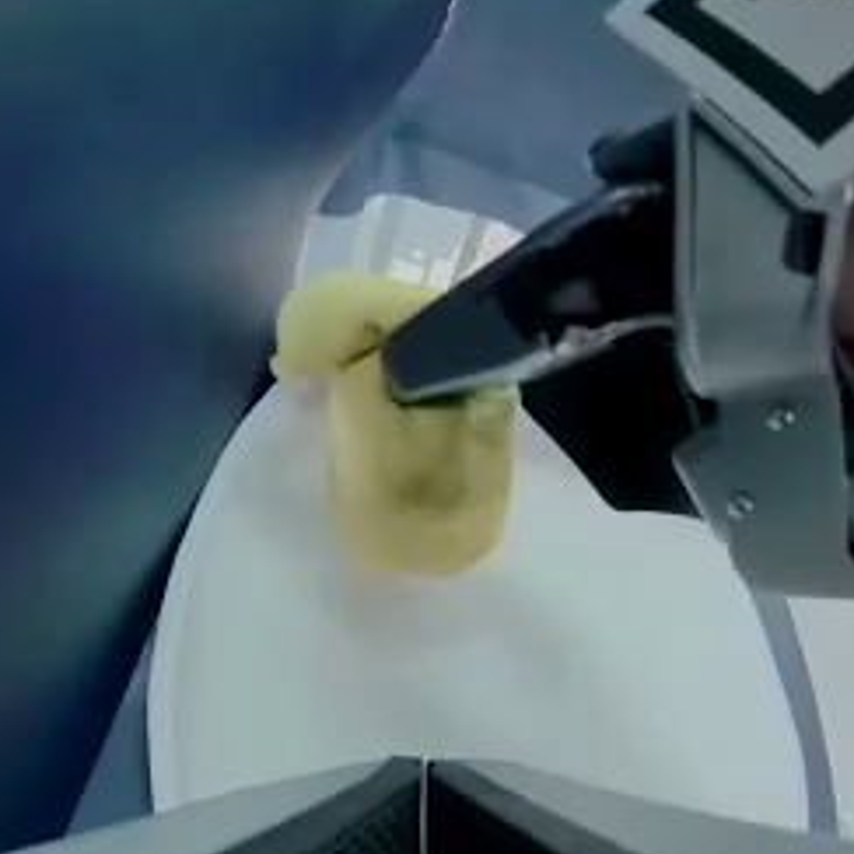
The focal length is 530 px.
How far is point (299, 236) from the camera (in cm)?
26.9
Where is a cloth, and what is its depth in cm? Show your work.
Location: (421, 439)
Opposite edges: (354, 270), (468, 571)
Apparent size = √((468 − 354)² + (571 − 270)²) = 322 px
Real size ≈ 11.7 cm
Depth = focal length × real size / apparent size = 530 × 11.7 / 322 = 19.3 cm
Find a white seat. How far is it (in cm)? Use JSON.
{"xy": [495, 670], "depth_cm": 21.3}
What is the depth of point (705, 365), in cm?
9.3
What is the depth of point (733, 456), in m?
0.108
